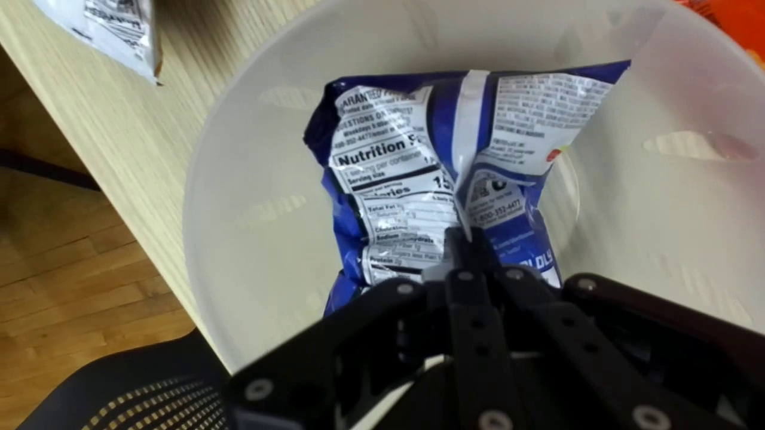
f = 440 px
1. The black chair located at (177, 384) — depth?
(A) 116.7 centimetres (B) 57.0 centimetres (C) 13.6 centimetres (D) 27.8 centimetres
(B) 57.0 centimetres
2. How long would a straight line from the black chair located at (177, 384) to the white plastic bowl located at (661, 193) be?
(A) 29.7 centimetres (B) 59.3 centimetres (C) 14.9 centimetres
(B) 59.3 centimetres
